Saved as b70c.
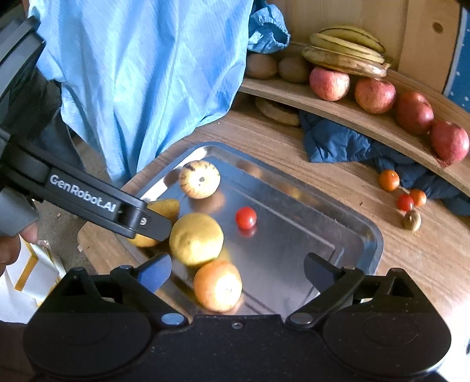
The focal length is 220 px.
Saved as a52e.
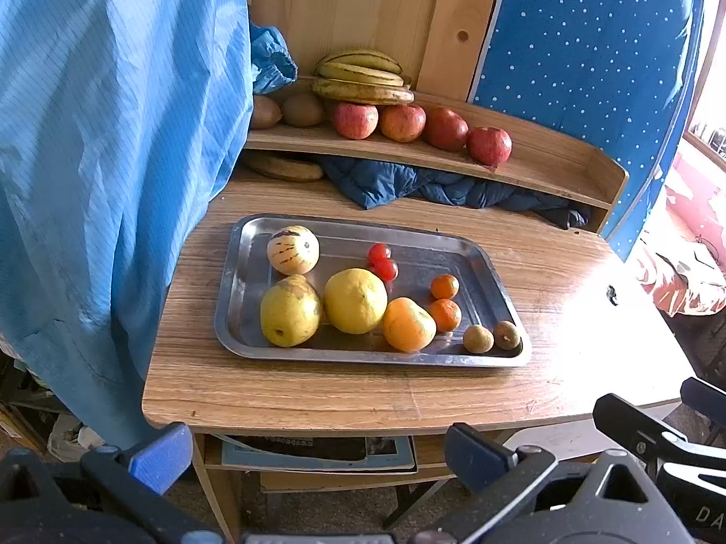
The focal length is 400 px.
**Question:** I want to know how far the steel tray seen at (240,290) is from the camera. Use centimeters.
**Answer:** 37.2

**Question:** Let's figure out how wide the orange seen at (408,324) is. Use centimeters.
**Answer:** 4.8

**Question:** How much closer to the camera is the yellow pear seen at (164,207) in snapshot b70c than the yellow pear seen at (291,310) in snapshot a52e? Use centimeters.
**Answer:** 6.6

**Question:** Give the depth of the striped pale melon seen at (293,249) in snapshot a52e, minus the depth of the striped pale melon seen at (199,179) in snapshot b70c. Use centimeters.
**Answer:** 10.4

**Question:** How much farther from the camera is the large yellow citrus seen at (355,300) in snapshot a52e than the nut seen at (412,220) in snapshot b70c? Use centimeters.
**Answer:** 10.5

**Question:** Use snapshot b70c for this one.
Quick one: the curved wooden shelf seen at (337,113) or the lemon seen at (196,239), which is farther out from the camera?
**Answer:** curved wooden shelf

